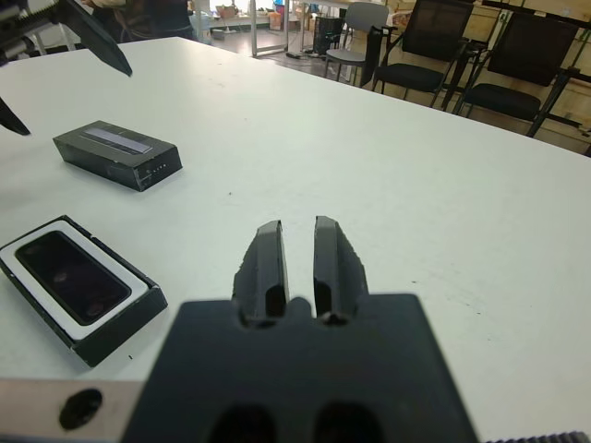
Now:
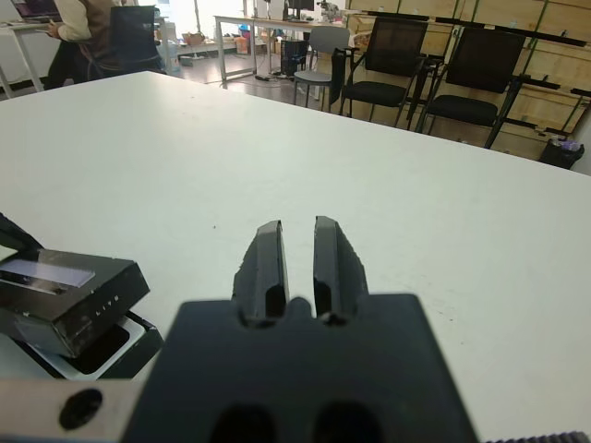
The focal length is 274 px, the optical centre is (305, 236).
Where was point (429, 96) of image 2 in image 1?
[468, 84]
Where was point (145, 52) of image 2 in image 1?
[177, 21]
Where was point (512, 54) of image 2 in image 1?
[561, 46]
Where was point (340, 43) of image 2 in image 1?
[377, 21]
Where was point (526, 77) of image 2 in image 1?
[575, 70]
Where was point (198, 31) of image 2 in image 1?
[232, 4]
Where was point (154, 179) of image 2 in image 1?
[174, 142]
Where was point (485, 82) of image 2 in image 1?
[530, 73]
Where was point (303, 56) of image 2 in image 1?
[337, 35]
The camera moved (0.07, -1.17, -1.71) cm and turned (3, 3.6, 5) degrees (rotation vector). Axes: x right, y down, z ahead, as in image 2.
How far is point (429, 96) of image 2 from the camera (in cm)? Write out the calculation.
Same point in image 1: (468, 84)
Lens distortion: small
Corrected for the turn = (468, 84) rotated by (-3, -3.6, -5) degrees = (429, 95)
Disparity in y = 95 − 96 = -1 px, too small to triangulate
Estimated depth ≈ 220.9 cm
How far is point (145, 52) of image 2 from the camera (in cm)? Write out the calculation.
Same point in image 1: (177, 21)
Lens distortion: small
Corrected for the turn = (177, 21) rotated by (-3, -3.6, -5) degrees = (143, 49)
Disparity in y = 49 − 52 = -3 px, too small to triangulate
Estimated depth ≈ 203.0 cm
